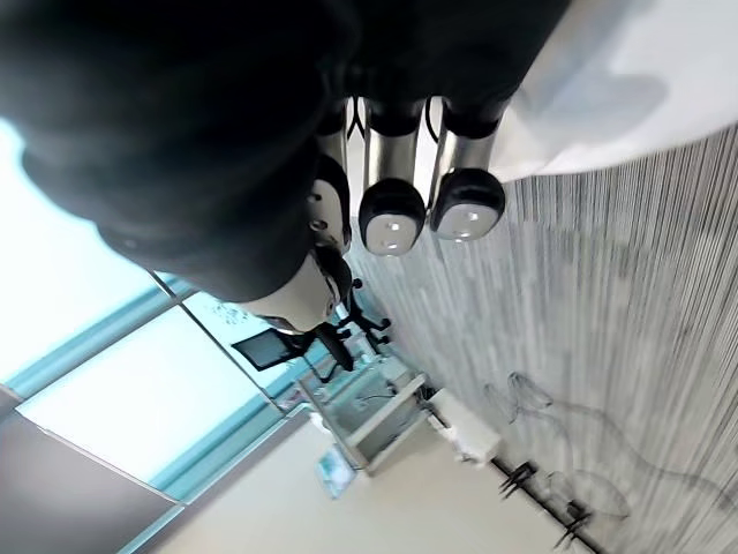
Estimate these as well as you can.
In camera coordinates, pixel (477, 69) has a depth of 0.074 m.
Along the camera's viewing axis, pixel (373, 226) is 0.120 m out.
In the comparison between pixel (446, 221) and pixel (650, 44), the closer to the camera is pixel (446, 221).
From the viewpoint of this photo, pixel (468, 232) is 0.122 m away.
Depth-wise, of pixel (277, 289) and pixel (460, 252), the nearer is pixel (277, 289).
